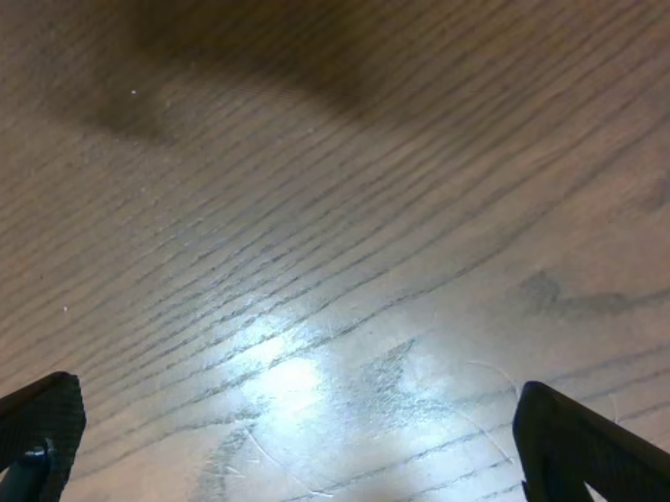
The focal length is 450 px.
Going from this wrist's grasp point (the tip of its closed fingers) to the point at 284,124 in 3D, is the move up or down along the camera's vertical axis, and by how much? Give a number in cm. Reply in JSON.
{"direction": "up", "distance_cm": 7.8}

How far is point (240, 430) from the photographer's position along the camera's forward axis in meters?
0.193

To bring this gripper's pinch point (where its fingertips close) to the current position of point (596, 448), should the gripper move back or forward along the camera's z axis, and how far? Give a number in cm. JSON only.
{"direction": "back", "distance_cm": 2.1}

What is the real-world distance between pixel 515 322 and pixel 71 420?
16.0cm

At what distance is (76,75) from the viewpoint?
145mm

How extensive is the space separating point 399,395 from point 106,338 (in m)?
0.123

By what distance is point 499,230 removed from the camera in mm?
175

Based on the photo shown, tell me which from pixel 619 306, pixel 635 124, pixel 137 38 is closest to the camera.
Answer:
pixel 137 38

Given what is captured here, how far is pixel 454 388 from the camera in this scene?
19.4 centimetres

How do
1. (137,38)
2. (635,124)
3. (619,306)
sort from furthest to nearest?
(619,306) → (635,124) → (137,38)

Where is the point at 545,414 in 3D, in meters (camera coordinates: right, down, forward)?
(0.039, 0.031, 0.088)

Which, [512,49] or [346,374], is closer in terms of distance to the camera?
[512,49]

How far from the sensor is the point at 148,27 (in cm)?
14.3

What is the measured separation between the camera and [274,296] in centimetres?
17.5

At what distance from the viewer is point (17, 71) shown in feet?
0.467

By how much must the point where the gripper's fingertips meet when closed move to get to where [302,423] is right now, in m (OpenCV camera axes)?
(-0.005, 0.040, 0.099)

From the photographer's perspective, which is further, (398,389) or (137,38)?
(398,389)

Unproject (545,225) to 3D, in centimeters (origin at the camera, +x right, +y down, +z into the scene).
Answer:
(7.7, -1.0, 17.5)

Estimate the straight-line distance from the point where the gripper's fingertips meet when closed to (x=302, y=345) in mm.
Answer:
88

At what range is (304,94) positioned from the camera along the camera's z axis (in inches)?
6.05

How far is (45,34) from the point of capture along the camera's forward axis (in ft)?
0.459

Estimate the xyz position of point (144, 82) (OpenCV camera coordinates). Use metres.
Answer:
(-0.065, -0.057, 0.147)

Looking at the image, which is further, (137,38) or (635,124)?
(635,124)

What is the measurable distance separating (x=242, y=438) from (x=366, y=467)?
0.057 metres

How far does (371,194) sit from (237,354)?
8.3 cm

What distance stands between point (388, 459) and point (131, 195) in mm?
155

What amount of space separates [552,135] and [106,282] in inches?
6.77
